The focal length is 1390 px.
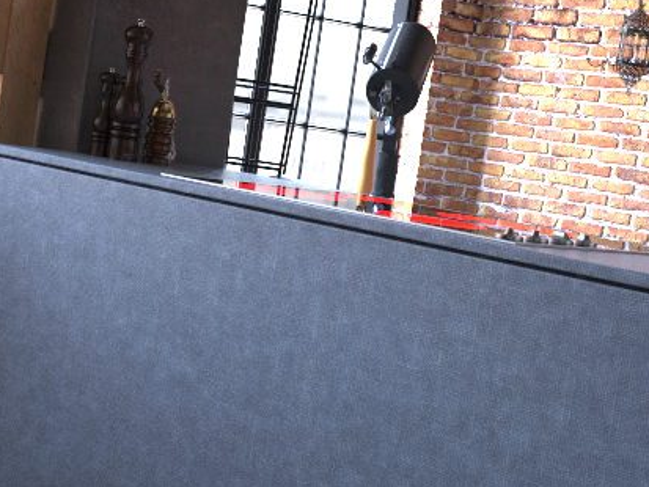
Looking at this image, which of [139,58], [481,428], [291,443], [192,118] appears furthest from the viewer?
[192,118]

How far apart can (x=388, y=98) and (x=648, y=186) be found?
136 cm

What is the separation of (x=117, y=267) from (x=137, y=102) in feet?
1.53

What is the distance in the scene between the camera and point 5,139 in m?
2.90

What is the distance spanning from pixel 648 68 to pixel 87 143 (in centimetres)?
349

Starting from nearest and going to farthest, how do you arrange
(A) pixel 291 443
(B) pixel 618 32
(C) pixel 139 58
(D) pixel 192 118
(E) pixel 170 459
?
(A) pixel 291 443
(E) pixel 170 459
(C) pixel 139 58
(D) pixel 192 118
(B) pixel 618 32

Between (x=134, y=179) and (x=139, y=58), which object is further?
(x=139, y=58)

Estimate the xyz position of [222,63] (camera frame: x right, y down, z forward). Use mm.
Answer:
(-227, -400, 3081)

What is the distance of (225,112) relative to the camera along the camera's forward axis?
311 centimetres

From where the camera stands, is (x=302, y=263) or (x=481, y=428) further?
(x=302, y=263)

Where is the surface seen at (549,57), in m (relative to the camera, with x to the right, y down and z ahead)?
(1.04, -0.86, 6.42)

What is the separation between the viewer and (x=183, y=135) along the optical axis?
9.96 ft

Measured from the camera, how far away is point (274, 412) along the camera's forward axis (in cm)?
210

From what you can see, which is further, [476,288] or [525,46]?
[525,46]

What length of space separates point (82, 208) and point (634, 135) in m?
4.06

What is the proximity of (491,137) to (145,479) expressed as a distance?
4563 millimetres

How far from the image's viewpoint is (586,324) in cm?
172

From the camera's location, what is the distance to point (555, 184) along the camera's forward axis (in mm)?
6380

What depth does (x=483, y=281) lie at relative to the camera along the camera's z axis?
1.83 meters

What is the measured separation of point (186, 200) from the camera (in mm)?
2267

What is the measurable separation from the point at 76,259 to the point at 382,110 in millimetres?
3011

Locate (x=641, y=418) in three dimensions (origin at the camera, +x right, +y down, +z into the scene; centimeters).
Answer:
(37, 21, 166)

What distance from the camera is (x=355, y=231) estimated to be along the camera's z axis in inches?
79.1
